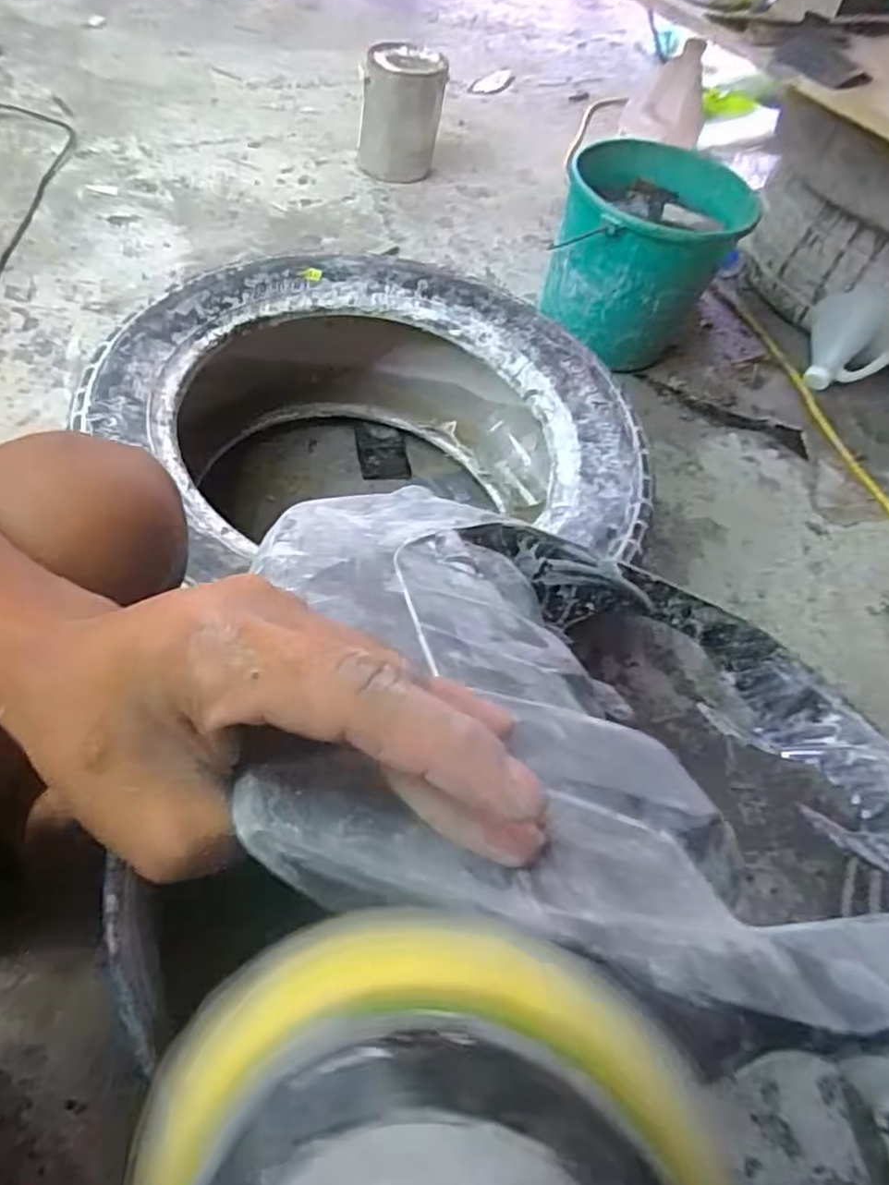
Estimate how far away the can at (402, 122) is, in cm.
143.5
